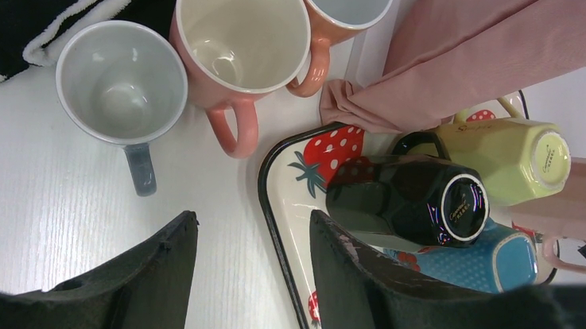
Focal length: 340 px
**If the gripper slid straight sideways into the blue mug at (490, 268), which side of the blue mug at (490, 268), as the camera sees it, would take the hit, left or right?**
left

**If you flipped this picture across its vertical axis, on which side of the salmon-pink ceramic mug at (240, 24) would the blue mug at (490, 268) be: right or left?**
left

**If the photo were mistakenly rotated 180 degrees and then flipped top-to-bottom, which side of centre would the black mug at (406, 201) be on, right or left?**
left

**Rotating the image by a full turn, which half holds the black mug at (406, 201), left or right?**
right

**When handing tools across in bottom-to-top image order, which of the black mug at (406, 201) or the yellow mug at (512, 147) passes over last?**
the yellow mug

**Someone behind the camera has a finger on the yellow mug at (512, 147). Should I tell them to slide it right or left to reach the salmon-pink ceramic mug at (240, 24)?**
left

